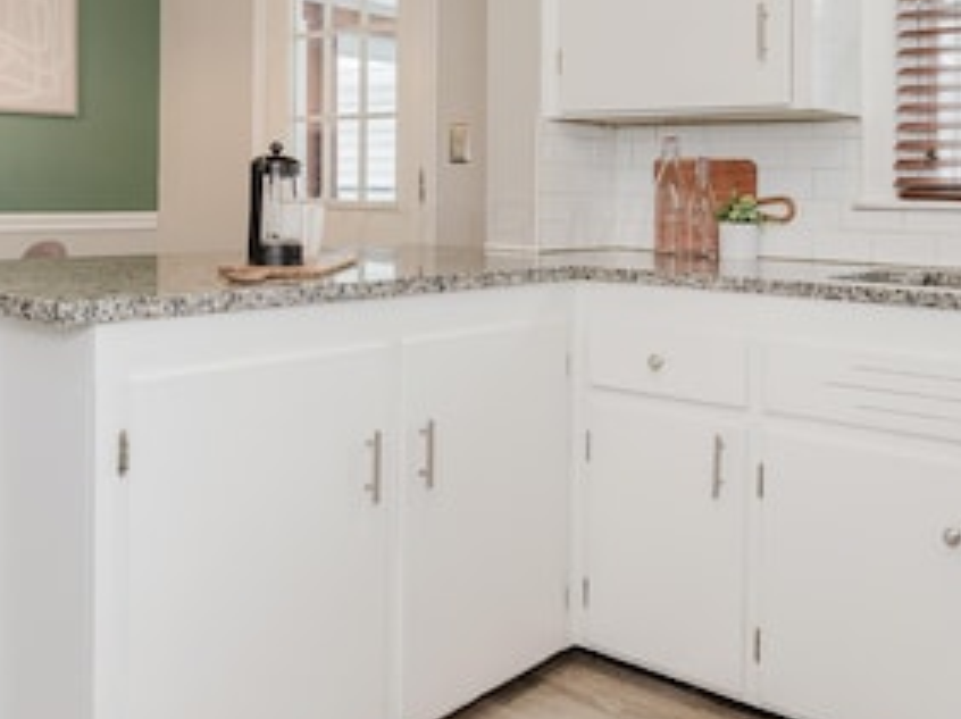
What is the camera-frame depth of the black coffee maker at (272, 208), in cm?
217.4
